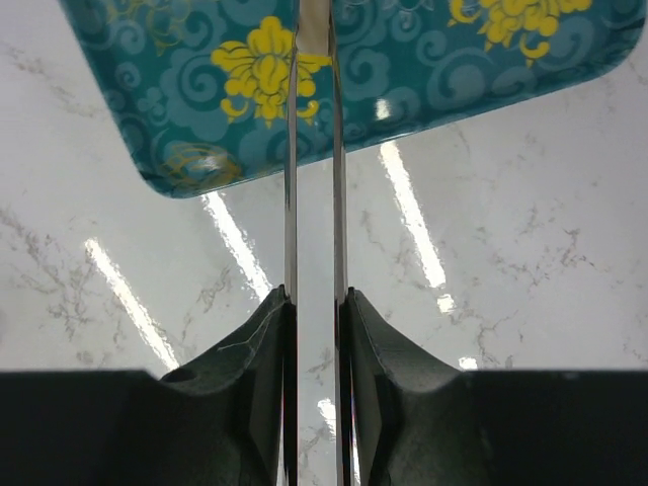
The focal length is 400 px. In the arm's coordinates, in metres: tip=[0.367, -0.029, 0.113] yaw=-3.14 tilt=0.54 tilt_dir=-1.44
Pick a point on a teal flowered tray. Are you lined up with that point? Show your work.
Teal flowered tray: at (192, 71)
Where the gripper would land: (331, 225)
Offset right in the picture ≈ -0.075 m
Offset up in the picture ≈ 0.088 m
Picture right, in the arm's axes = (cos(yaw), sin(yaw)) = (cos(-3.14), sin(-3.14)) = (-1.000, -0.002)
Picture up, in the arm's axes = (-sin(yaw), cos(yaw)) = (0.002, -1.000)
Move = offset right × picture right + offset up × picture up = -0.075 × (-1.000, -0.002) + 0.088 × (0.002, -1.000) = (0.075, -0.088) m
Target = tip + move = (0.367, -0.029) + (0.075, -0.088) = (0.442, -0.117) m
Length of the move = √(0.075² + (-0.088)²) = 0.116 m
Lined up (within 0.02 m)? 0.116 ≥ 0.02, so no
